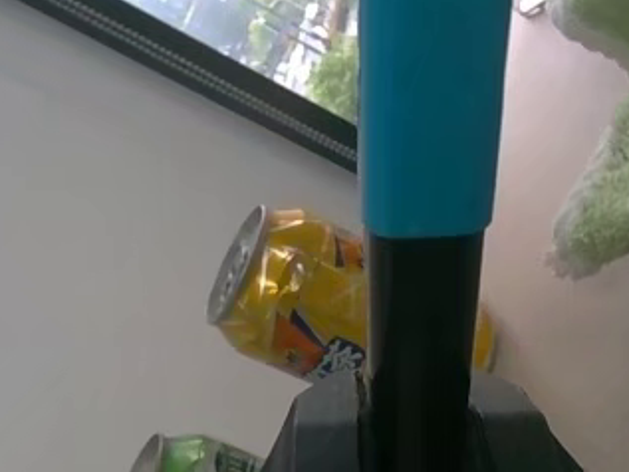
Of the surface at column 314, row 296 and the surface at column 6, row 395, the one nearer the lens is the surface at column 314, row 296.
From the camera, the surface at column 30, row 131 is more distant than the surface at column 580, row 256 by 351 millimeters.
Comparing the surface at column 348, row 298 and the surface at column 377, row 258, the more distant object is the surface at column 348, row 298.
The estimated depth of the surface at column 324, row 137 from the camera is 659 millimeters.
